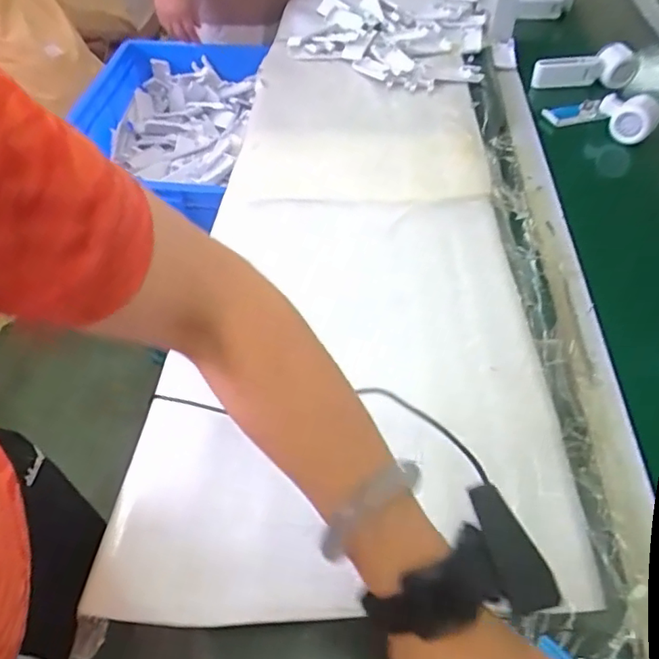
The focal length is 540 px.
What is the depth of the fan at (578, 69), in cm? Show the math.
Edges: (534, 65), (639, 65)
True size ≈ 20.1 cm
Apparent size = 639 − 534 = 105 px
Depth = focal length × true size ÷ apparent size = 540 × 20.1 ÷ 105 = 103.4 cm
